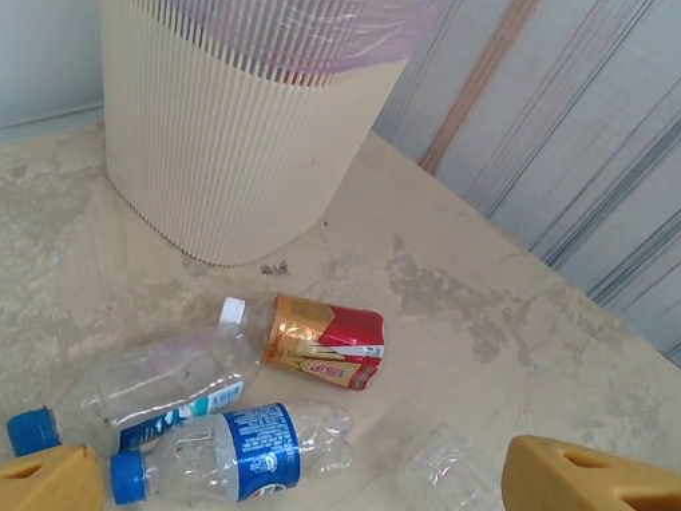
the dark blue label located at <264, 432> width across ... 4.0 centimetres
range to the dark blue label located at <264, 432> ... 33.0 centimetres
